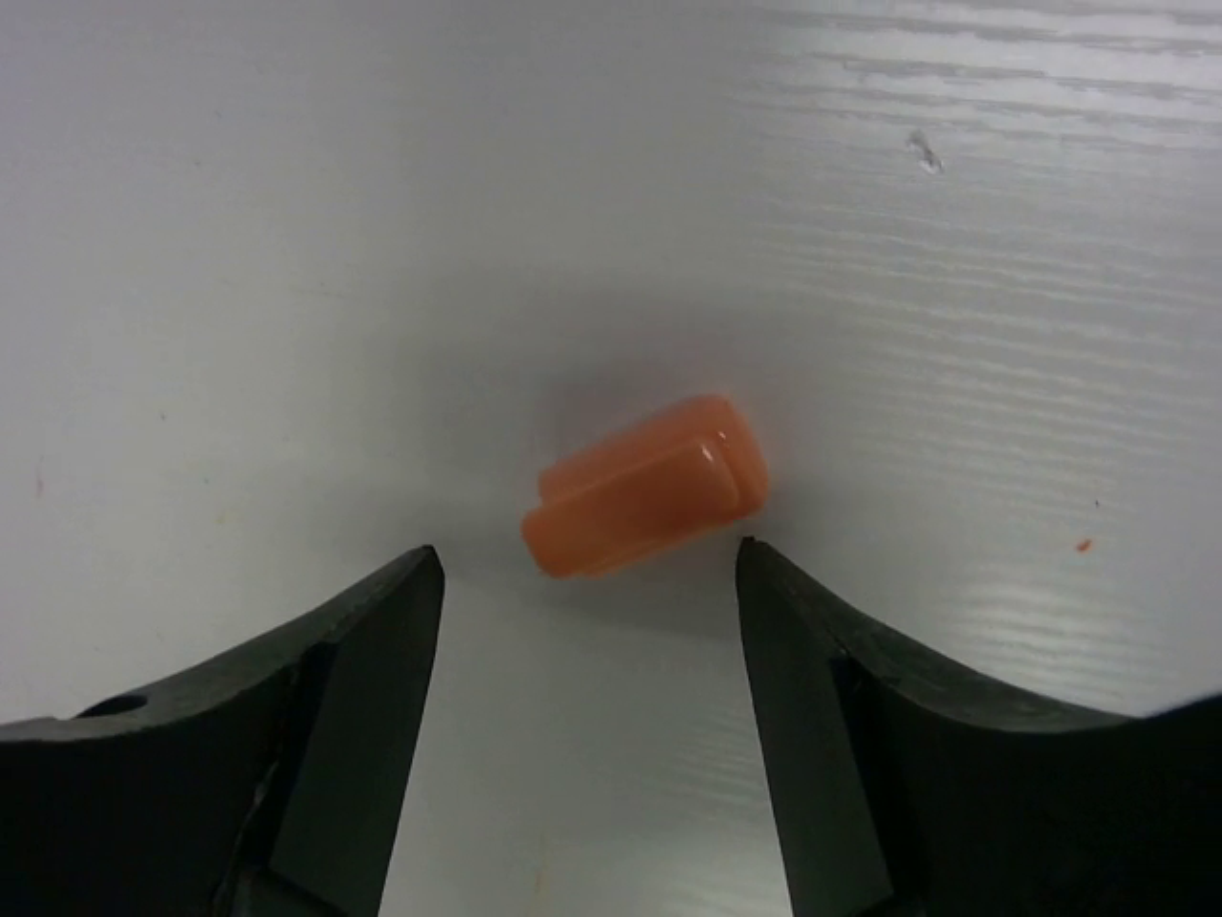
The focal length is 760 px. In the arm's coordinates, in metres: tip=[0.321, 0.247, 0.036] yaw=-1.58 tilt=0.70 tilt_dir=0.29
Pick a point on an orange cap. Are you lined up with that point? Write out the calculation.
Orange cap: pixel (676, 476)
Spot straight below the gripper: (588, 561)
Offset right in the picture ~ 0.019 m
Offset up in the picture ~ 0.020 m
Picture right, in the arm's axes = (cos(yaw), sin(yaw)) = (cos(-1.58), sin(-1.58)) = (-0.009, -1.000)
Picture up, in the arm's axes = (-sin(yaw), cos(yaw)) = (1.000, -0.009)
Move = offset right * picture right + offset up * picture up = 0.019 * (-0.009, -1.000) + 0.020 * (1.000, -0.009) = (0.020, -0.019) m
New position = tip + move = (0.321, 0.247) + (0.020, -0.019) = (0.341, 0.228) m
Length of the move = sqrt(0.020**2 + (-0.019)**2) = 0.028 m
Lined up (within 0.02 m)? 0.028 >= 0.02, so no
